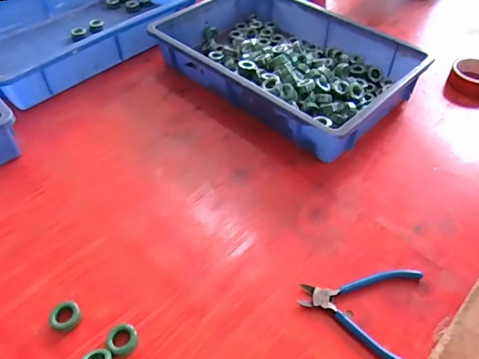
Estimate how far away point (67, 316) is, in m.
0.44
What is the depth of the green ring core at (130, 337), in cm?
43.0
